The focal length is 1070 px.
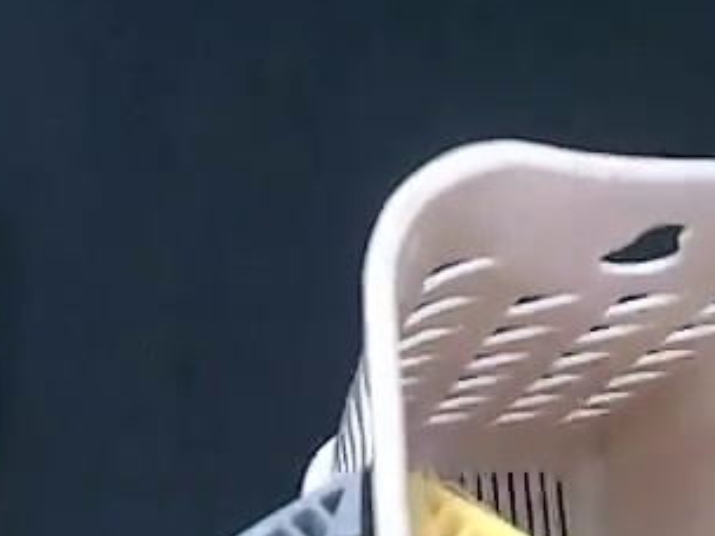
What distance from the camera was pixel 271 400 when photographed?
0.894 ft

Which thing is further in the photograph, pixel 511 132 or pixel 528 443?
pixel 511 132

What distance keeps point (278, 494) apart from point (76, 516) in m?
0.048

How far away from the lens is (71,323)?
0.274 meters

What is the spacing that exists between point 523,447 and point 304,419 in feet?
0.193

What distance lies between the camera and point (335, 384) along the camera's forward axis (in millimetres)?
275

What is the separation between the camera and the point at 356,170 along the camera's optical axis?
0.291 meters

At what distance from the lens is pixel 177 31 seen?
0.298 m

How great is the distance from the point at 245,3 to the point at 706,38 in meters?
0.133

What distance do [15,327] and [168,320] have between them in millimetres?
37

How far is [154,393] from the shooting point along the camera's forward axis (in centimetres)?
27.1

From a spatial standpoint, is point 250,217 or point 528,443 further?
point 250,217

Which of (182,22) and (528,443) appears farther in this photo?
(182,22)

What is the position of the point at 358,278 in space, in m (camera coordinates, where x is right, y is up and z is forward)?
(0.000, -0.003, 0.283)

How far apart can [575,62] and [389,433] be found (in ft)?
0.683

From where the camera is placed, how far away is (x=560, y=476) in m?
0.246

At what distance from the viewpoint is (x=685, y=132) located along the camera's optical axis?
30.1cm

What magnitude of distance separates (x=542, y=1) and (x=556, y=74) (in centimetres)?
2.3

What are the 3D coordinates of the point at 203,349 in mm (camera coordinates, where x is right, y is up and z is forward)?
(-39, -21, 275)

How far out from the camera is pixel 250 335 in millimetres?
277

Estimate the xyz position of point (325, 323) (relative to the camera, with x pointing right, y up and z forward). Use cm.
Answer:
(-0.8, -1.4, 27.9)
